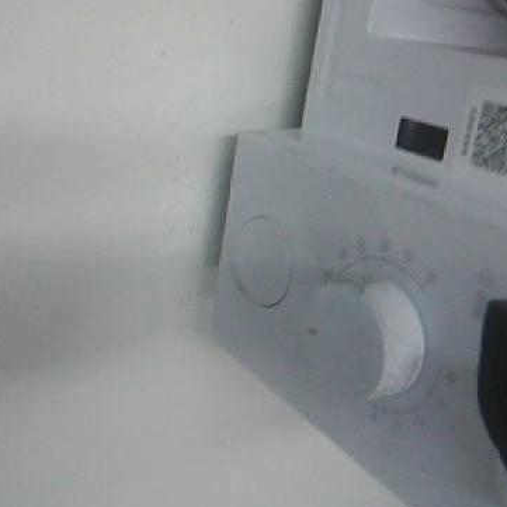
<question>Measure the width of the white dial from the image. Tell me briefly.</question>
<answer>Maybe 3.8 centimetres.</answer>
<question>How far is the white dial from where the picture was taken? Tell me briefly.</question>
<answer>I'd say 20.8 centimetres.</answer>
